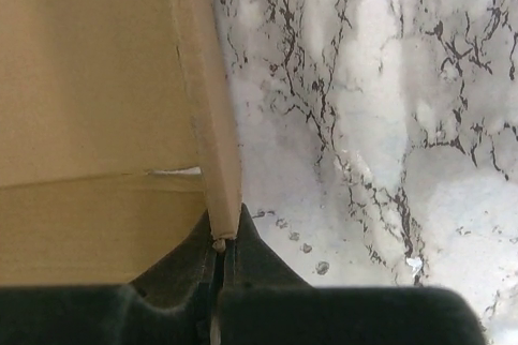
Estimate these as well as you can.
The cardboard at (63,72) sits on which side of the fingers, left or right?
left
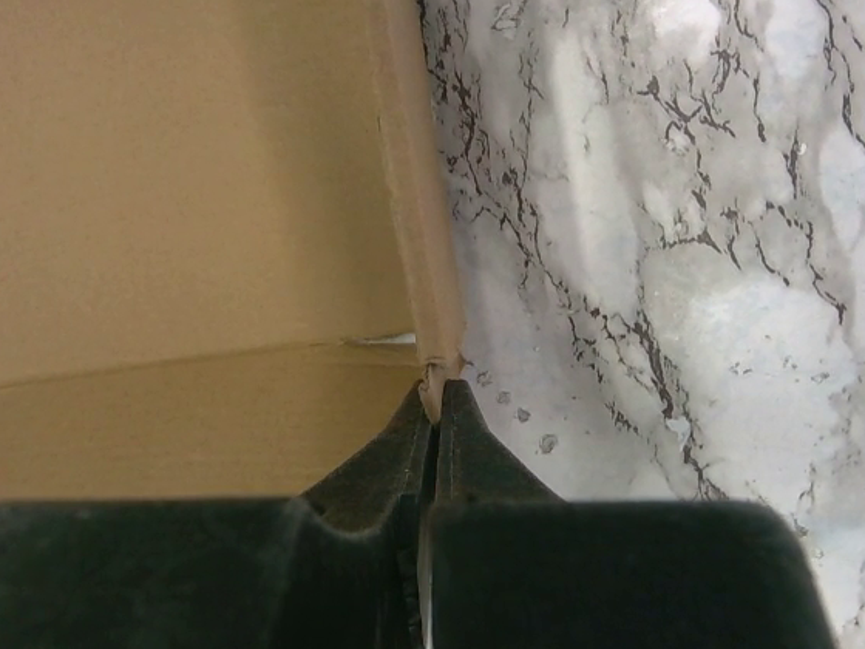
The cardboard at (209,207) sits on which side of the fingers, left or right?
left
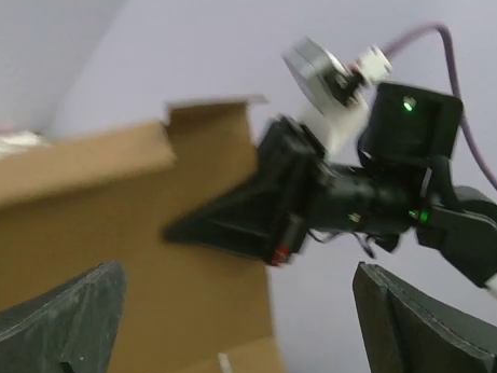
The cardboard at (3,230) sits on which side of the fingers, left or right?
left
